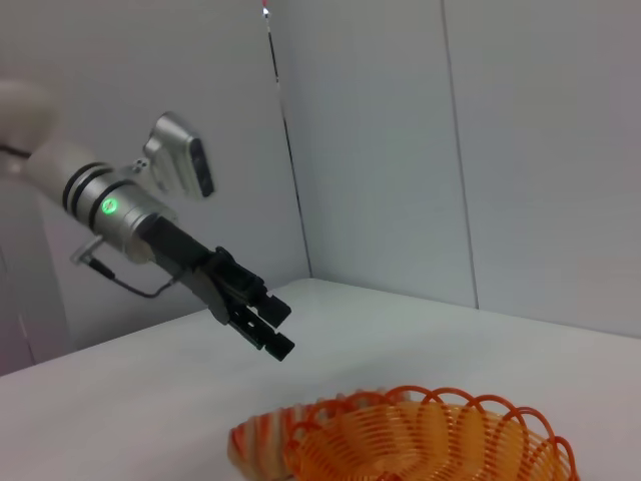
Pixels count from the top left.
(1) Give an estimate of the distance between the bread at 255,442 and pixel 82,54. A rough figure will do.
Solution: 70 cm.
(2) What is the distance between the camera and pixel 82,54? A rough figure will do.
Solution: 90 cm.
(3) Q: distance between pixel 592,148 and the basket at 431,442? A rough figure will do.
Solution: 31 cm.
